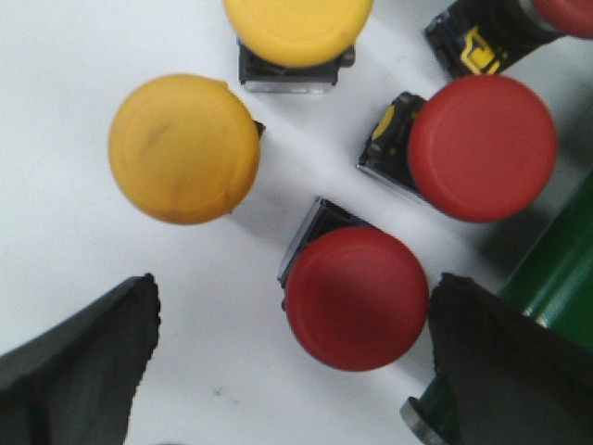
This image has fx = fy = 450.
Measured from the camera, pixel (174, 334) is 19 centimetres away.
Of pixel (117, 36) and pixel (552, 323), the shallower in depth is pixel (552, 323).
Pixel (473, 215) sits 12 centimetres from the camera.
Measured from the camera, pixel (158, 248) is 19 centimetres away.
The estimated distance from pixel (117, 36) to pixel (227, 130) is 10 centimetres.
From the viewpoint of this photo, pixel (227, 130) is 11 centimetres away.
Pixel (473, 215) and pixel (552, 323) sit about 4 centimetres from each other.
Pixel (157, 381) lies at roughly 19 centimetres from the camera.
